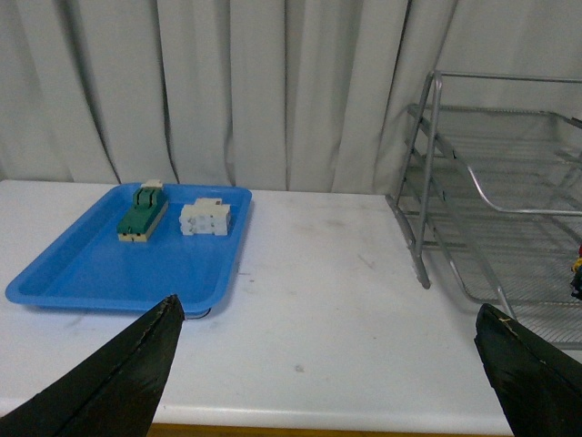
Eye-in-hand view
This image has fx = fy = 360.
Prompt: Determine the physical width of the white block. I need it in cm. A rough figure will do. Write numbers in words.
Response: eight centimetres

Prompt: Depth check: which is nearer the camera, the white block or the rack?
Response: the rack

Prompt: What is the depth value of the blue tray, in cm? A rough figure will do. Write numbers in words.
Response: fifty-one centimetres

